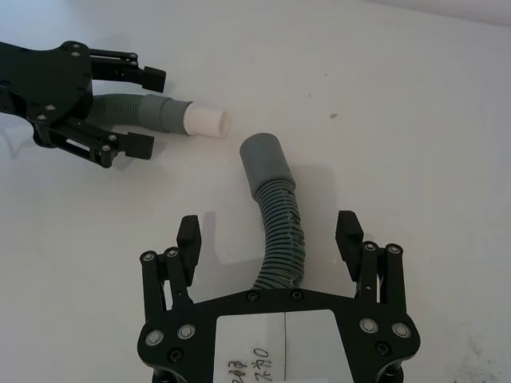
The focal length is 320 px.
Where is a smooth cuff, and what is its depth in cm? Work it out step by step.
Location: (263, 159)
Edge pixels: (244, 170), (284, 155)
Size in pixels = √((284 - 244)² + (170 - 155)²) = 43 px
True size ≈ 2.5 cm
Depth = focal length × true size / size in pixels = 320 × 2.5 / 43 = 18.6 cm
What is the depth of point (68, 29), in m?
0.337
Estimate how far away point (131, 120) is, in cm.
22.8
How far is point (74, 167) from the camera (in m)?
0.237
